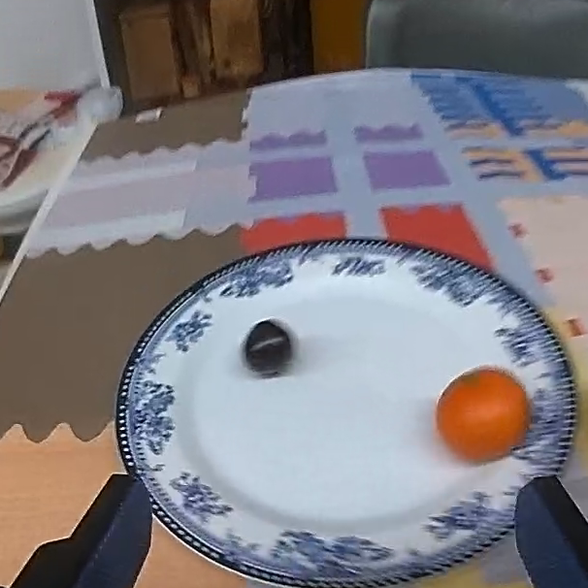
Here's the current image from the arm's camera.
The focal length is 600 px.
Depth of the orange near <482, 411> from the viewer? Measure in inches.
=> 9.2 inches
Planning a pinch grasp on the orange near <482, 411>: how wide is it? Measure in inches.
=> 1.5 inches
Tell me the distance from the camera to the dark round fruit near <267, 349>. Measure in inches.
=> 11.2 inches
